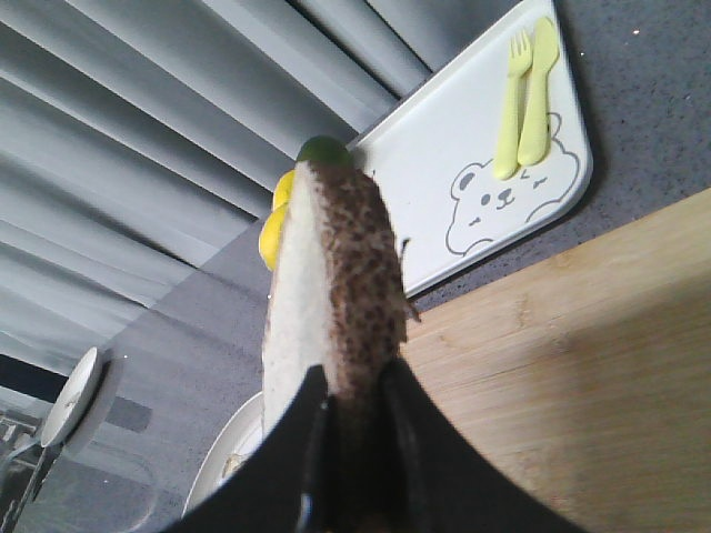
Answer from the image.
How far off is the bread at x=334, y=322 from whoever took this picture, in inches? 3.9 inches.
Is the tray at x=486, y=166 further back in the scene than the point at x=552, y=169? Yes.
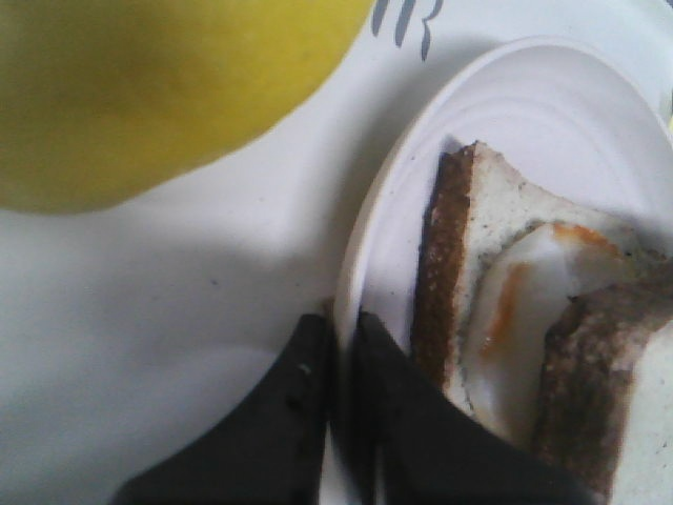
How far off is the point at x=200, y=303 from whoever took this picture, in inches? 4.9 inches.
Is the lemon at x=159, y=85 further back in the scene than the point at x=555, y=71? No.
